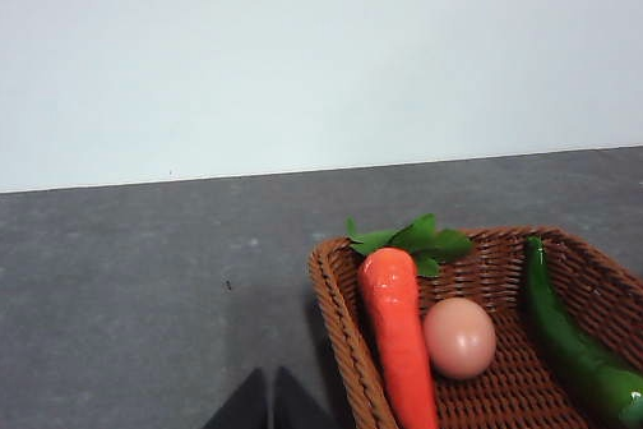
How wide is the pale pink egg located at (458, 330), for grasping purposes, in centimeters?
Roughly 4.0 cm.
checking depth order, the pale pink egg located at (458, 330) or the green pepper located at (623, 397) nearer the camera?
The green pepper.
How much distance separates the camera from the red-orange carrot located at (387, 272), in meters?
Roughly 0.371 m.
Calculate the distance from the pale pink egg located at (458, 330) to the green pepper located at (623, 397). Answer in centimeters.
Roughly 8.8 cm.
